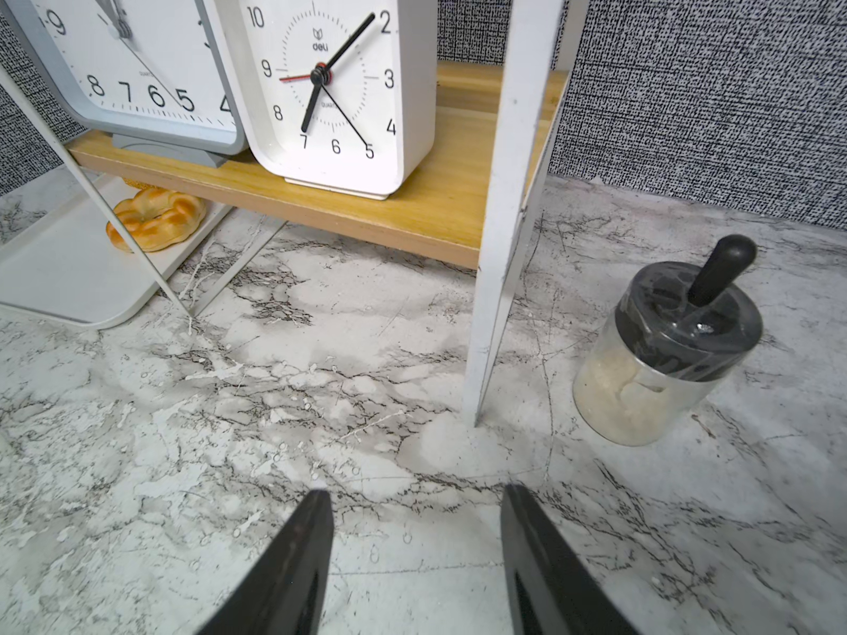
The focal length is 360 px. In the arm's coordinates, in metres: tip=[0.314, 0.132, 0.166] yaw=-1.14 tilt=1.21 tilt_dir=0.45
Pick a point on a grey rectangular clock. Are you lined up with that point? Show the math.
Grey rectangular clock: at (140, 71)
Going straight down, the gripper lands at: (429, 594)
Offset right in the picture ≈ -0.153 m
Offset up in the picture ≈ 0.192 m
Picture right, in the arm's axes = (cos(yaw), sin(yaw)) = (cos(-1.14), sin(-1.14)) = (0.418, -0.909)
Picture up, in the arm's axes = (-sin(yaw), cos(yaw)) = (0.909, 0.418)
Move = offset right · picture right + offset up · picture up = -0.153 · (0.418, -0.909) + 0.192 · (0.909, 0.418) = (0.111, 0.219) m
Goal = tip + move = (0.314, 0.132) + (0.111, 0.219) = (0.425, 0.351) m
Length of the move = √(0.111² + 0.219²) = 0.246 m
Lined up (within 0.02 m)? 0.246 ≥ 0.02, so no
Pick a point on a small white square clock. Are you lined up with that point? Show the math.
Small white square clock: at (333, 93)
Going straight down, the gripper lands at: (429, 594)
Offset right in the picture ≈ -0.037 m
Offset up in the picture ≈ 0.145 m
Picture right, in the arm's axes = (cos(yaw), sin(yaw)) = (cos(-1.14), sin(-1.14)) = (0.418, -0.909)
Picture up, in the arm's axes = (-sin(yaw), cos(yaw)) = (0.909, 0.418)
Move = offset right · picture right + offset up · picture up = -0.037 · (0.418, -0.909) + 0.145 · (0.909, 0.418) = (0.116, 0.094) m
Goal = tip + move = (0.314, 0.132) + (0.116, 0.094) = (0.430, 0.226) m
Length of the move = √(0.116² + 0.094²) = 0.149 m
Lined up (within 0.02 m)? 0.149 ≥ 0.02, so no
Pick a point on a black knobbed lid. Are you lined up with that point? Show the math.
Black knobbed lid: at (663, 357)
Going straight down, the gripper lands at: (429, 594)
Offset right in the picture ≈ 0.127 m
Offset up in the picture ≈ 0.086 m
Picture right, in the arm's axes = (cos(yaw), sin(yaw)) = (cos(-1.14), sin(-1.14)) = (0.418, -0.909)
Picture up, in the arm's axes = (-sin(yaw), cos(yaw)) = (0.909, 0.418)
Move = offset right · picture right + offset up · picture up = 0.127 · (0.418, -0.909) + 0.086 · (0.909, 0.418) = (0.131, -0.079) m
Goal = tip + move = (0.314, 0.132) + (0.131, -0.079) = (0.445, 0.053) m
Length of the move = √(0.131² + (-0.079)²) = 0.153 m
Lined up (within 0.02 m)? 0.153 ≥ 0.02, so no
